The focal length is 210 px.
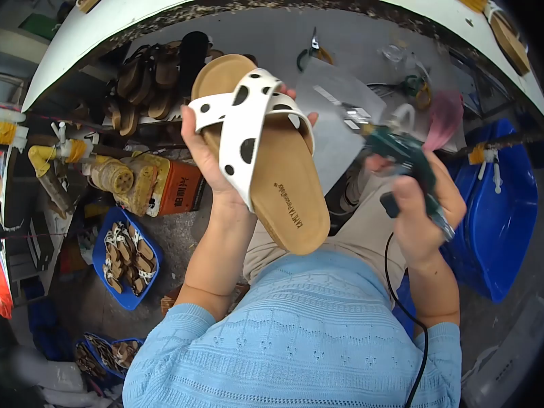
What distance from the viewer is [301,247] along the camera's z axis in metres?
0.223

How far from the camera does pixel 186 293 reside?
12.14 inches

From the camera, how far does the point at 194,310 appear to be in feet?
0.834

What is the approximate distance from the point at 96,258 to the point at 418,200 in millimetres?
1654

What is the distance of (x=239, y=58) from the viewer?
196 mm

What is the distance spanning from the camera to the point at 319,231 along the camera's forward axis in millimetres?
235

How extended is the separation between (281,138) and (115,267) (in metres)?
1.333

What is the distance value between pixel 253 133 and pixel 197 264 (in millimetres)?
226

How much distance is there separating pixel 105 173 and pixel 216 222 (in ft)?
1.994

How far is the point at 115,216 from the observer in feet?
3.369

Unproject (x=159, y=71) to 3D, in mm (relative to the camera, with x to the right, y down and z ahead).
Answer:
(-306, -383, 442)

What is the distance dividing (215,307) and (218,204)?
0.566 feet

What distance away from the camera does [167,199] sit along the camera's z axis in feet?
2.533

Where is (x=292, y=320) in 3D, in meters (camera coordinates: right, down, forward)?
(0.024, 0.123, 0.198)

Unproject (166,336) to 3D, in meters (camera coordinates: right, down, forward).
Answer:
(-0.122, 0.160, 0.190)

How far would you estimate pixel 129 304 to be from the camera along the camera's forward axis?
1.044 metres

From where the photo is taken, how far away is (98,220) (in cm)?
109.1
